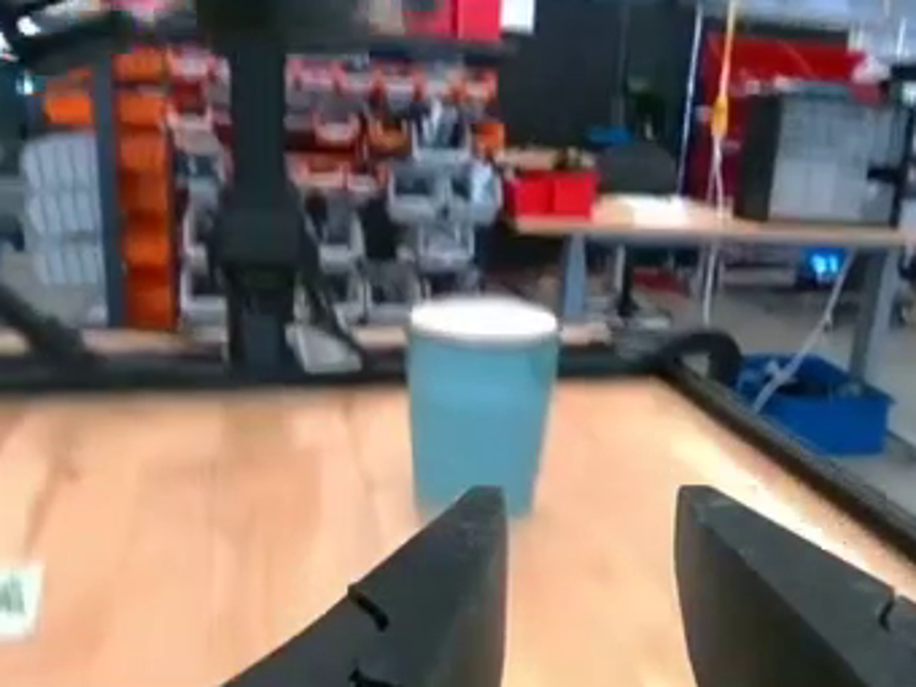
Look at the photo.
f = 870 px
Operator: Left or right of the claw is the mug seen at (483, 400)? Use a full sentence.
Robot: With respect to the fingers, the mug seen at (483, 400) is located on the left.
